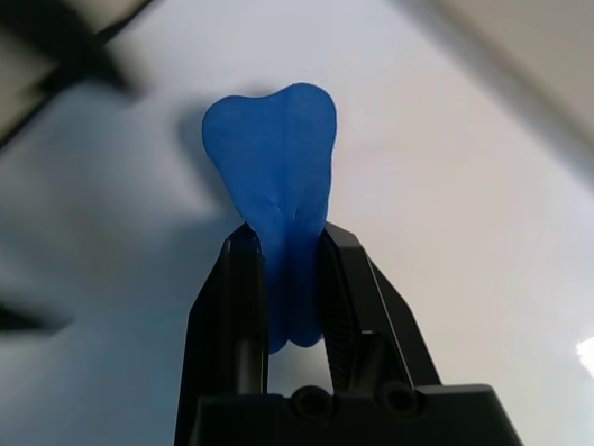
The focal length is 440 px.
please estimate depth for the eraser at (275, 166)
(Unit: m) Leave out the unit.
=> 0.118
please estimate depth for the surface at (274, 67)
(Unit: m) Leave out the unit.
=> 0.155
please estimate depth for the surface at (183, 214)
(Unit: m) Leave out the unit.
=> 0.159
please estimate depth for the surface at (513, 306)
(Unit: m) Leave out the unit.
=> 0.150
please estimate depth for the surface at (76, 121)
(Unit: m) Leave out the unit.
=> 0.162
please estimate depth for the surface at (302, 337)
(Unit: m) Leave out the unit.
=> 0.131
